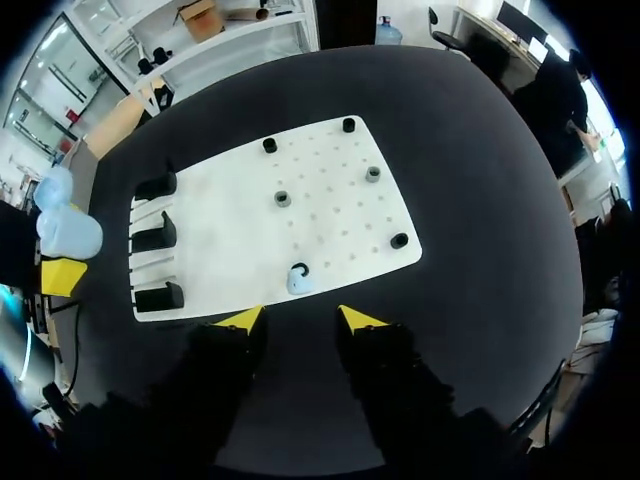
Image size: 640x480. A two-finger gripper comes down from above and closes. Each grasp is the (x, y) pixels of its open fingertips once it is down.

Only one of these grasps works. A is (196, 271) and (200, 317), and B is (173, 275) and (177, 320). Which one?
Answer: B

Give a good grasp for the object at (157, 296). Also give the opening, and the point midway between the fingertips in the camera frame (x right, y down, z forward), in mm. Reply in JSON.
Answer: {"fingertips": [[163, 277], [170, 322]], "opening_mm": 43, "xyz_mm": [-133, 63, 160]}

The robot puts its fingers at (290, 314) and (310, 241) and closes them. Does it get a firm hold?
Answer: Yes

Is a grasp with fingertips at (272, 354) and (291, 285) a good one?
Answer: No

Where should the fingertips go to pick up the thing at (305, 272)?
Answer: [[278, 281], [327, 273]]

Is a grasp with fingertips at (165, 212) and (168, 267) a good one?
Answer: Yes

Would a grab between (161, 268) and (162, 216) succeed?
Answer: Yes

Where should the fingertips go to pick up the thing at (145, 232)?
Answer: [[160, 222], [162, 261]]

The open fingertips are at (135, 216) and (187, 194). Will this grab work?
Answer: No

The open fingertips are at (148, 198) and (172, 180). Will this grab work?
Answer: No

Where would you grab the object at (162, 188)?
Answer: [[137, 201], [189, 179]]

